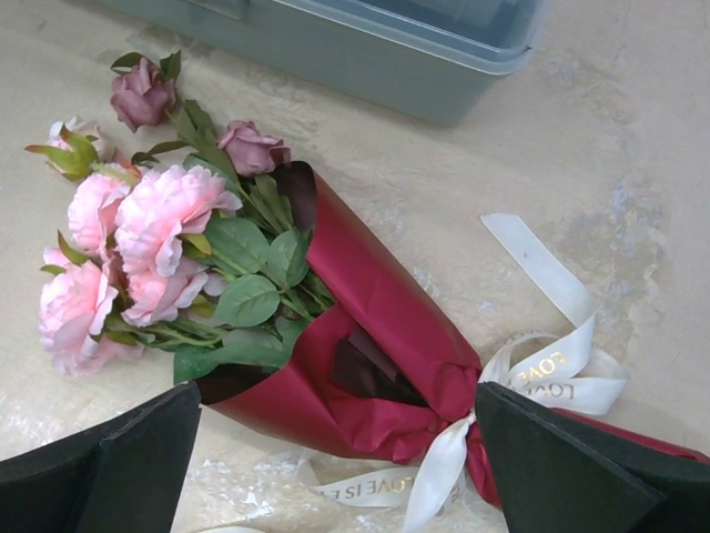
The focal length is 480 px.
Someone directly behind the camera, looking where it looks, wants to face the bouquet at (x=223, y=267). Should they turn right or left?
left
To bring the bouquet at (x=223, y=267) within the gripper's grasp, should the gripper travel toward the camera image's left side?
yes
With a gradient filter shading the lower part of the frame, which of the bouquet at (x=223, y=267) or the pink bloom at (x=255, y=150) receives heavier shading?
the bouquet
